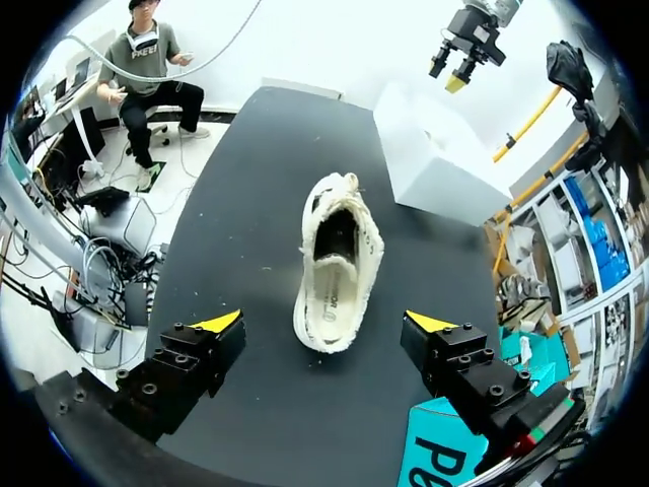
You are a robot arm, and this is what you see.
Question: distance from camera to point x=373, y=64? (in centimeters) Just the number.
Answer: 104.4

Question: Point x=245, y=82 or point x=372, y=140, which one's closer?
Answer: point x=372, y=140

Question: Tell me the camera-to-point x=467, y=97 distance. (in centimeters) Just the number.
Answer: 108.5

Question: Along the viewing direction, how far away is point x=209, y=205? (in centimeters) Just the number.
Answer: 30.5

